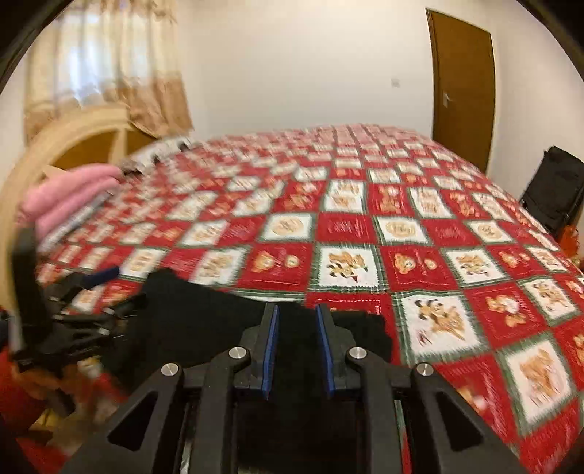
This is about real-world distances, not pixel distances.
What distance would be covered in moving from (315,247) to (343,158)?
47.7 centimetres

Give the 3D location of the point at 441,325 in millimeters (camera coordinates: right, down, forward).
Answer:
(144, 72, 176)

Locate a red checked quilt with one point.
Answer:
(402, 233)

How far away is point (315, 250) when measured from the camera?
1.042ft

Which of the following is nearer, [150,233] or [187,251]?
[187,251]

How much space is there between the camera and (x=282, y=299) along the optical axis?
0.25 meters

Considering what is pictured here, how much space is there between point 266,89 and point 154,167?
145.7 centimetres

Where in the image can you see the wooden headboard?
(55, 153)

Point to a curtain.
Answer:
(110,73)

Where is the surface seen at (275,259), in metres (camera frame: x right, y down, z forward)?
(-0.026, 0.011, 0.314)

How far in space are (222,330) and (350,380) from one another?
15.5 cm

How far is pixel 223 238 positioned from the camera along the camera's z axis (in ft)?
1.28

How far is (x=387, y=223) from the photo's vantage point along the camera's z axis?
35.9 cm

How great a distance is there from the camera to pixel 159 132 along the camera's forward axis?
1316 millimetres

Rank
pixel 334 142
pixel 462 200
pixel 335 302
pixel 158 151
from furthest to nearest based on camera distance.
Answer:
1. pixel 158 151
2. pixel 334 142
3. pixel 462 200
4. pixel 335 302

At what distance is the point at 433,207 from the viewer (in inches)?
15.68

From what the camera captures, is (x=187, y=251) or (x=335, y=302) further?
(x=187, y=251)

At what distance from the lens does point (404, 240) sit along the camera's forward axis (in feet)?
1.04

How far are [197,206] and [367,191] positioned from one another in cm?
40.2

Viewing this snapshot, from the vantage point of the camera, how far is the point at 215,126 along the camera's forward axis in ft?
6.61
